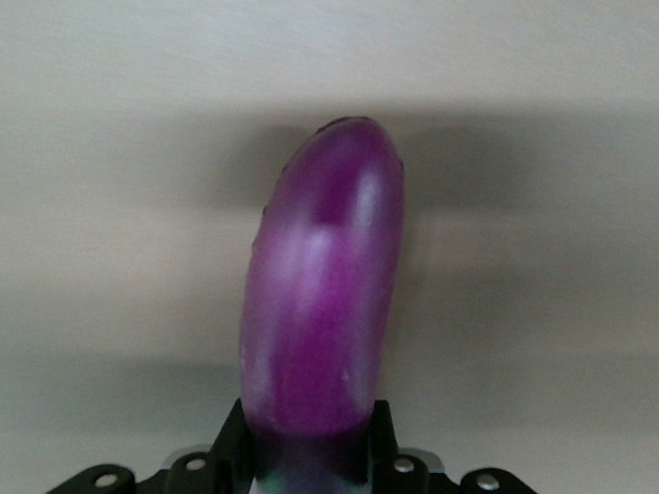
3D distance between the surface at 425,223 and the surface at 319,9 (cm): 6.9
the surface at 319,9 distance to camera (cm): 12.9
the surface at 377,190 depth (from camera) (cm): 10.3
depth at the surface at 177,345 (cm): 16.8
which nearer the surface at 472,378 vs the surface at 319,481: surface at 319,481
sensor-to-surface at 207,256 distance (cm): 15.6
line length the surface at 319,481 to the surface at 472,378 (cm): 7.3
